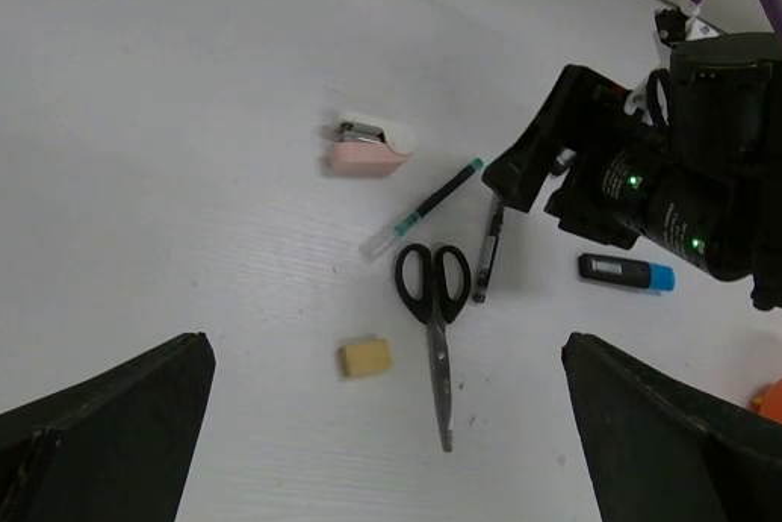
Q1. How far across, left or right, is the small yellow eraser at (362, 359) from the jaws, in centimeters?
A1. Left 3 cm

Q2. Figure out whether the scissors at (434, 309) lies left or right of the hand.
A2. Right

Q3. From the tips of the fingers, how far forward along the approach axis is the scissors at (434, 309), in centimeters?
A3. 19 cm

Q4. Given the gripper's current pointing direction, how far ahead of the fingertips is the small yellow eraser at (362, 359), in centimeters?
A4. 14 cm

